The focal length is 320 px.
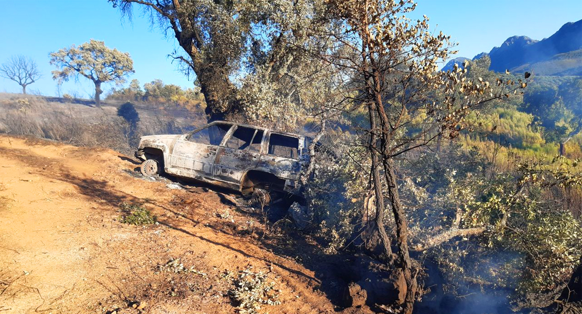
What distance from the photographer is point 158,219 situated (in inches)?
233

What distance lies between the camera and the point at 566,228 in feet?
13.8

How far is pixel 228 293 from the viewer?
13.0ft

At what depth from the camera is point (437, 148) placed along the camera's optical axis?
10.0m

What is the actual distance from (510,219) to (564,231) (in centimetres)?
73

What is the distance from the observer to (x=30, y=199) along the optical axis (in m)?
5.59

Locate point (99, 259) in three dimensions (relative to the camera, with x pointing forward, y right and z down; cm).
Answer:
(424, -256, 137)

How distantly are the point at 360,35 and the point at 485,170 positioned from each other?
519cm

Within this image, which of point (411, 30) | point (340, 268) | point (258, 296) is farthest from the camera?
point (340, 268)

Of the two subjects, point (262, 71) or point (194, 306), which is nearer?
point (194, 306)

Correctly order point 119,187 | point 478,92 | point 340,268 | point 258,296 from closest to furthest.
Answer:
point 478,92, point 258,296, point 340,268, point 119,187

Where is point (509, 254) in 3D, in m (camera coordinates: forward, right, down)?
(4.60, 3.18, 1.41)

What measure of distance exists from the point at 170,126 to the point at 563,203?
17.7m

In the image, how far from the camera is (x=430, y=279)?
465 cm

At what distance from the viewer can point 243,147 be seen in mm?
8281

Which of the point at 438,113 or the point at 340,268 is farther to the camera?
the point at 340,268

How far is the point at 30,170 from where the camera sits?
7285mm

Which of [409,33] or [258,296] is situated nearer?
[409,33]

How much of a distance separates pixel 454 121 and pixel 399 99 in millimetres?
1936

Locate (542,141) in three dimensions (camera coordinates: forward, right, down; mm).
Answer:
(13711, 10888, -668)

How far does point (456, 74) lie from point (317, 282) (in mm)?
3195

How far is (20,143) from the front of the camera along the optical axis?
34.2ft

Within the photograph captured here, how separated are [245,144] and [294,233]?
294cm
